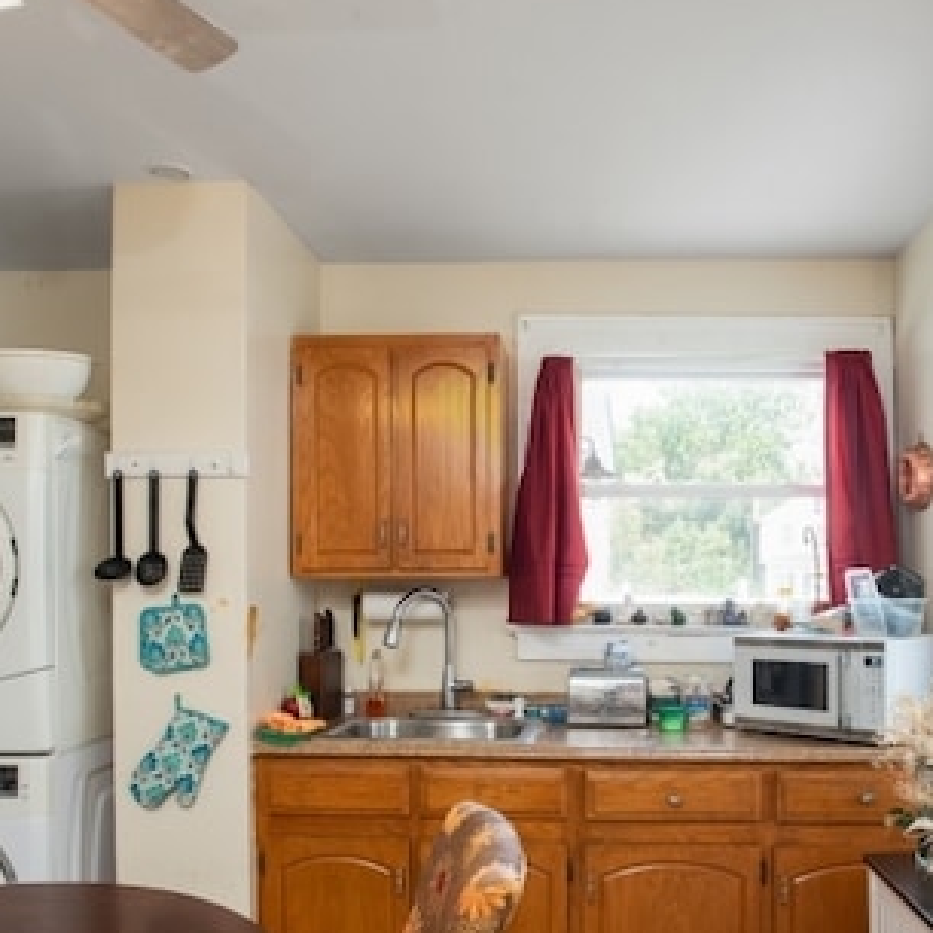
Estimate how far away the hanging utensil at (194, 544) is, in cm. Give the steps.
Edge pixels: (197, 471), (187, 595)
True size ~ 35.7 cm
Apparent size = sqrt((197 - 187)**2 + (595 - 471)**2) = 124 px
Focal length ~ 820 px
Distance = focal length * true size / apparent size = 820 * 35.7 / 124 = 236.1 cm
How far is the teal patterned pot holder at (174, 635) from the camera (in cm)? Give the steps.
Edge pixels: (174, 594), (174, 674)
True size ~ 23.0 cm
Apparent size = 674 - 594 = 80 px
Distance = focal length * true size / apparent size = 820 * 23.0 / 80 = 235.8 cm
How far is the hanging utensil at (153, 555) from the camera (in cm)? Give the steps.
Edge pixels: (151, 470), (150, 588)
True size ~ 33.9 cm
Apparent size = sqrt((151 - 150)**2 + (588 - 470)**2) = 118 px
Distance = focal length * true size / apparent size = 820 * 33.9 / 118 = 235.6 cm
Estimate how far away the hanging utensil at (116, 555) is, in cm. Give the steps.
Edge pixels: (120, 472), (101, 582)
True size ~ 32.2 cm
Apparent size = sqrt((120 - 101)**2 + (582 - 472)**2) = 112 px
Distance = focal length * true size / apparent size = 820 * 32.2 / 112 = 235.8 cm
